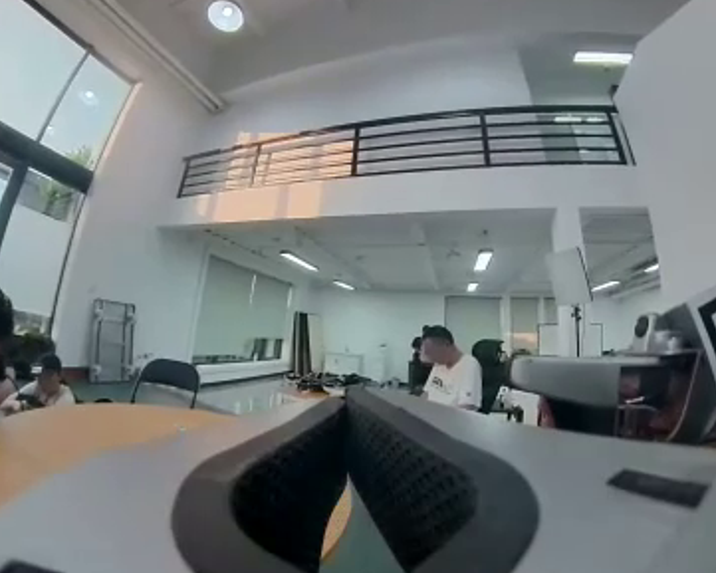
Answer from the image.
**Question:** From where this photo was taken, how far away is pixel (181, 296)? (Unit: metres)
**Answer:** 4.59 m

**Question:** which one closer to camera, pixel (601, 171) or pixel (199, 169)?
**Answer:** pixel (601, 171)

**Question:** Pixel (199, 169) from pixel (316, 133), distance? (Unit: metres)
**Answer:** 2.11 m

**Question:** What distance separates pixel (471, 16) from the camera? (Unit: metres)
**Answer:** 2.95 m

**Question:** Find the depth of pixel (389, 32). (Unit: metres)
**Answer:** 3.29 m

**Question:** What depth does the camera see pixel (316, 133) at? (Unit: metres)
**Answer:** 3.52 m

